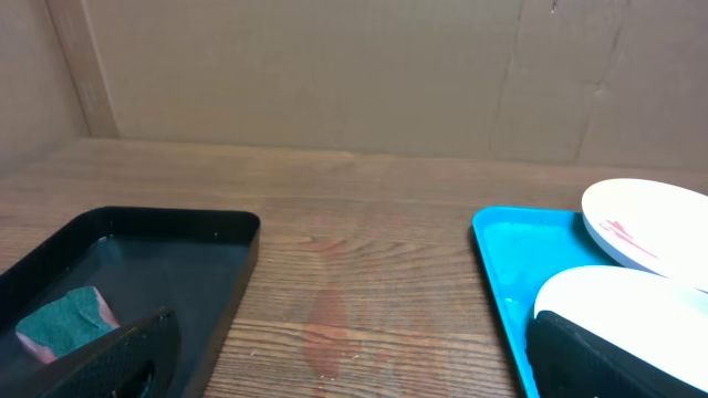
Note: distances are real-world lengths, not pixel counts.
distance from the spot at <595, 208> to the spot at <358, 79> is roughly 37.6 centimeters
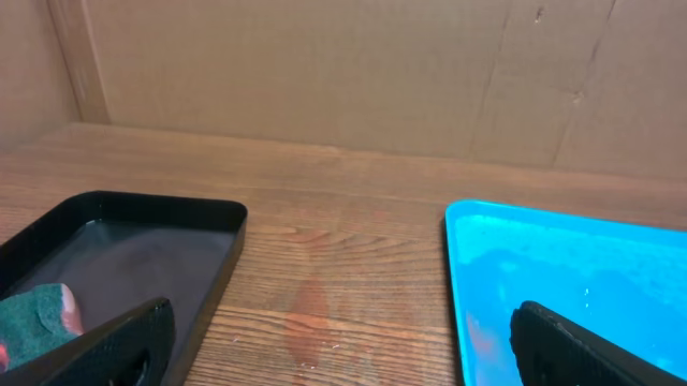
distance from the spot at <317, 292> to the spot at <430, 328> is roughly 10.5 centimeters
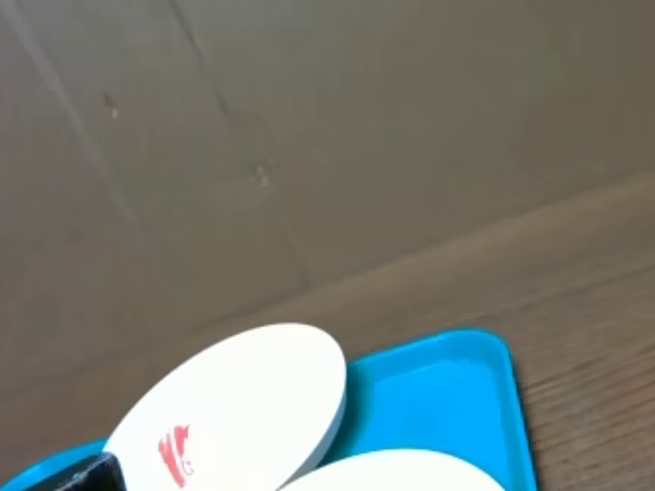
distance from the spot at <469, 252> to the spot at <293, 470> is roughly 27.7 centimeters
